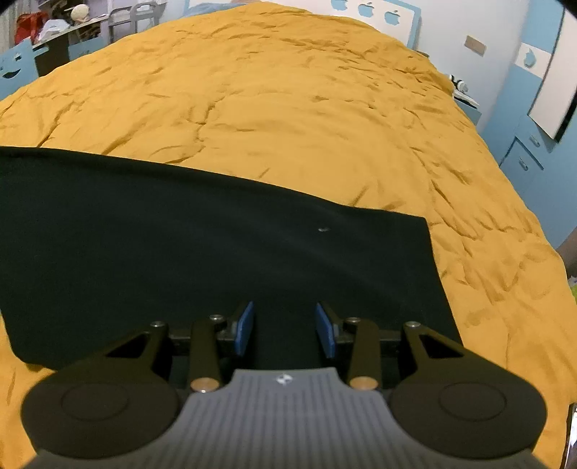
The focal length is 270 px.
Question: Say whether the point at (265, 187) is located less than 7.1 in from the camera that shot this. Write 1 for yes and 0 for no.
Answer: 0

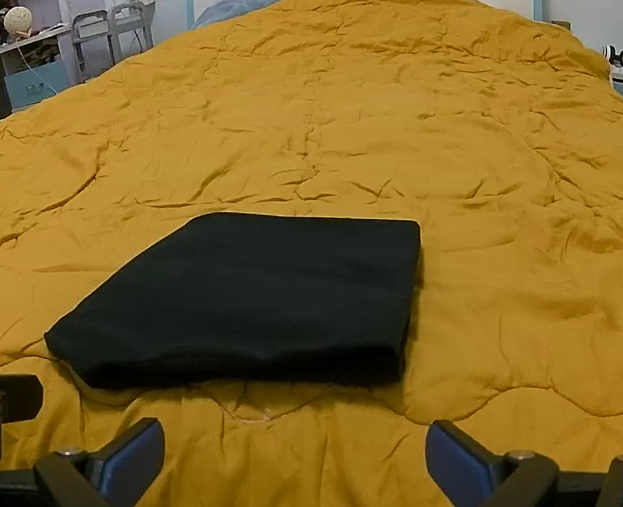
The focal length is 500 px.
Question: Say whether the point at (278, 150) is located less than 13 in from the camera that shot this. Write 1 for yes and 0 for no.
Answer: 0

